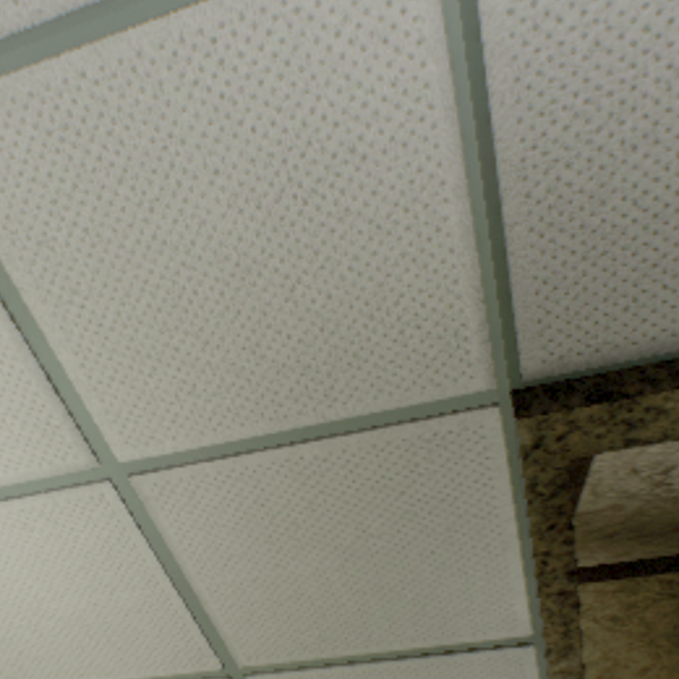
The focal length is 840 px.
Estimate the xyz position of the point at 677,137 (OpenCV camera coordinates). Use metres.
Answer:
(0.57, -0.33, 1.67)

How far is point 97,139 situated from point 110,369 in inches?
21.4

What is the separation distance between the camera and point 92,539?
89.5 inches

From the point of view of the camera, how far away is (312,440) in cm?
208

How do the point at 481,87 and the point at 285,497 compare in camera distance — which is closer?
the point at 481,87

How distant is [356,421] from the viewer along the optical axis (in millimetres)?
2054

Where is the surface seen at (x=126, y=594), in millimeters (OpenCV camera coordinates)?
(-657, 787, 2425)

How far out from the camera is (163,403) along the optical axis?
1.99m

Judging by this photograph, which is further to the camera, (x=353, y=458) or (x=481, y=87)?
(x=353, y=458)

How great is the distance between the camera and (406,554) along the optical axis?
7.63 ft

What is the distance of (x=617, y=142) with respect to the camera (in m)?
1.67

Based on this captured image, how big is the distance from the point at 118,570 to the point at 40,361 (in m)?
0.77

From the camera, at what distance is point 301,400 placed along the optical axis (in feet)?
6.54

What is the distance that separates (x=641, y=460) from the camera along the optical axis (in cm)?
270

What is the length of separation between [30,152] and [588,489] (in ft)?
7.14

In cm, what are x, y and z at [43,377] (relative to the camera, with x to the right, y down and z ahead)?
(-71, 9, 193)

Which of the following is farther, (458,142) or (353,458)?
(353,458)

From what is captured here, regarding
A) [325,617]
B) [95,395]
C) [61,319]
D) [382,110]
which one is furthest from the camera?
[325,617]

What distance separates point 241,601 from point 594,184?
150 centimetres

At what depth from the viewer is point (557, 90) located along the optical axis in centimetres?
161

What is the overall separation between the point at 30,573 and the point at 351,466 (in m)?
1.07

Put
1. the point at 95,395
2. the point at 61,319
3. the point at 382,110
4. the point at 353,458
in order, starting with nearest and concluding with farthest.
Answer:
the point at 382,110
the point at 61,319
the point at 95,395
the point at 353,458

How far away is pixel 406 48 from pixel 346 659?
188 centimetres
